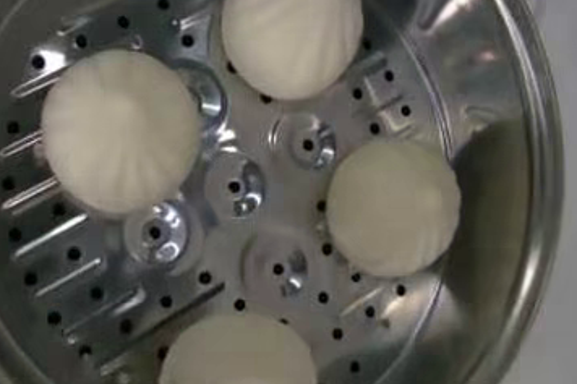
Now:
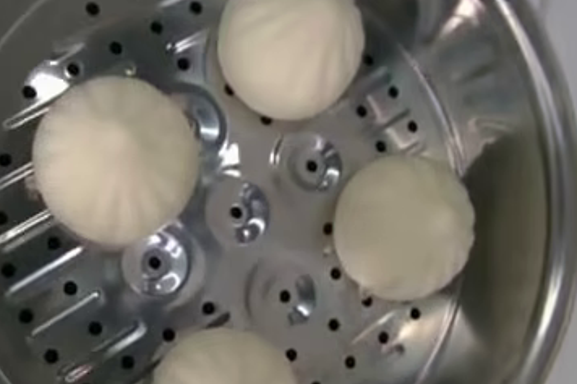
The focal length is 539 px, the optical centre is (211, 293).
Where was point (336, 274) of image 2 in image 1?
[327, 250]
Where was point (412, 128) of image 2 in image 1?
[405, 112]
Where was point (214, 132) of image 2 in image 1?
[216, 108]
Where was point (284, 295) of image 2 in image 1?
[277, 268]
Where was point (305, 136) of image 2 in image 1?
[302, 116]
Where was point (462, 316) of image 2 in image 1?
[445, 294]
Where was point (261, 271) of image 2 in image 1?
[256, 244]
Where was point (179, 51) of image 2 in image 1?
[183, 27]
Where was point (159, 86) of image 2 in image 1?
[164, 61]
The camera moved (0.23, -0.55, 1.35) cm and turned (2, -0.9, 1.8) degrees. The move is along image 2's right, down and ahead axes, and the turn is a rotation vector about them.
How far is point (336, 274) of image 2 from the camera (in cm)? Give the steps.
Same point in image 1: (327, 250)
Lens distortion: small
With the camera's turn undone = (327, 250) rotated by (-2, 0.9, -1.8) degrees = (334, 265)
Parallax in y = 265 − 274 = -9 px, too small to triangulate
Depth ≈ 29.9 cm
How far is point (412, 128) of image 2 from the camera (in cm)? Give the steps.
Same point in image 1: (405, 112)
Lens distortion: small
With the camera's turn undone = (405, 112) rotated by (-2, 0.9, -1.8) degrees = (407, 126)
Parallax in x = 407 − 412 = -5 px, too small to triangulate
Depth ≈ 31.0 cm
